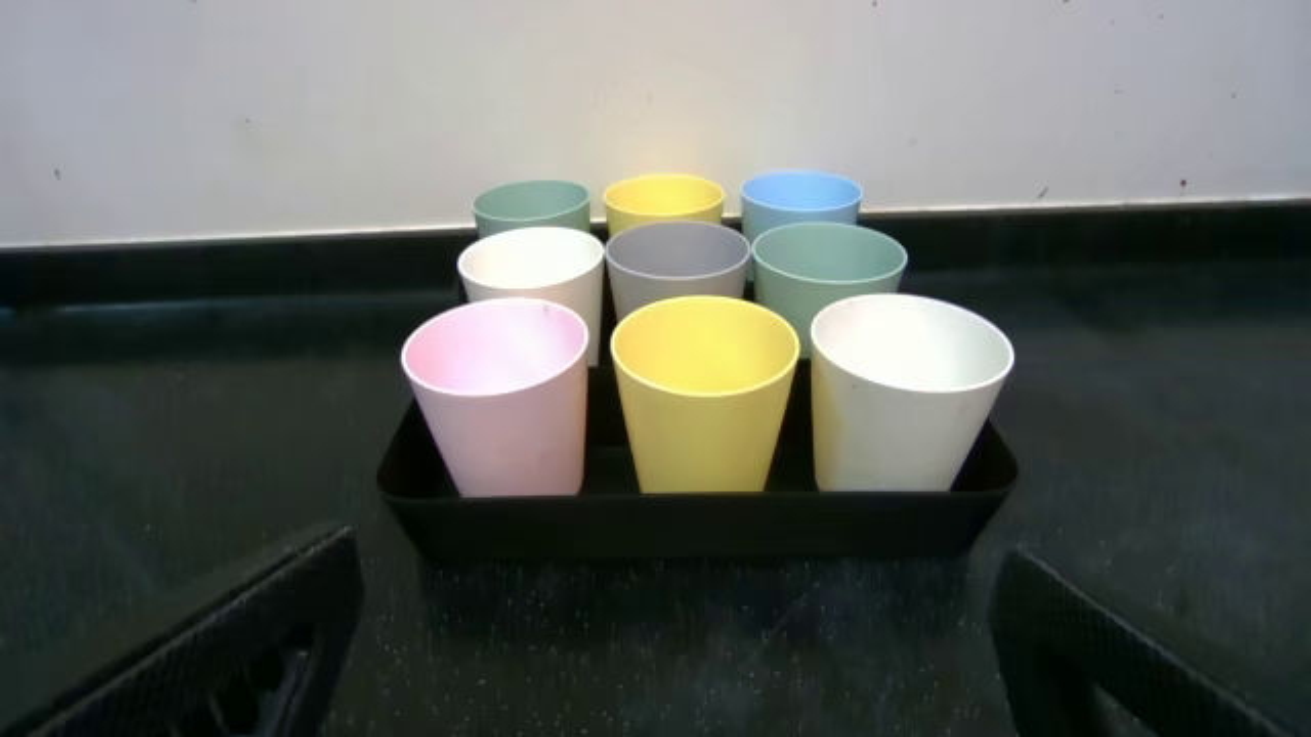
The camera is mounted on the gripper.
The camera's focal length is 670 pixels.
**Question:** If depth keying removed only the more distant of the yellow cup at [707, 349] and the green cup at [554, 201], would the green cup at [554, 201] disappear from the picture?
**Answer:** Yes.

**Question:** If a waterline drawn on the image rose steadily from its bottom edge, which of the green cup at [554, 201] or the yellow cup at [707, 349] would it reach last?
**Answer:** The green cup.

